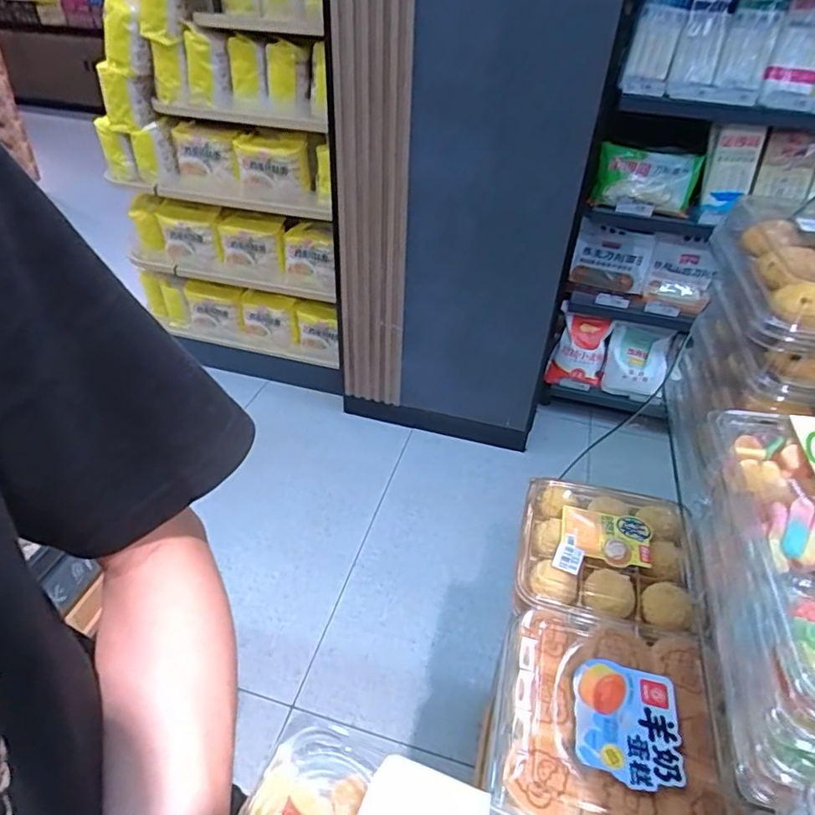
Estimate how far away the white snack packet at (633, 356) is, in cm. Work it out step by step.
Opposite edges: (646, 326), (632, 399)
Real size: about 24.4 cm
Apparent size = sqrt((646 - 632)^2 + (399 - 326)^2) = 74 px
Focal length: about 550 px
Depth = focal length * real size / apparent size = 550 * 24.4 / 74 = 181.4 cm
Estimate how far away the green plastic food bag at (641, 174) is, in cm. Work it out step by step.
Opposite edges: (597, 169), (697, 184)
Real size: about 27.9 cm
Apparent size = sqrt((697 - 597)^2 + (184 - 169)^2) = 101 px
Depth = focal length * real size / apparent size = 550 * 27.9 / 101 = 151.9 cm
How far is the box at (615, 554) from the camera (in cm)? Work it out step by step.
Opposite edges: (521, 535), (687, 569)
Real size: about 21.5 cm
Apparent size = sqrt((687 - 521)^2 + (569 - 535)^2) = 169 px
Depth = focal length * real size / apparent size = 550 * 21.5 / 169 = 70.0 cm
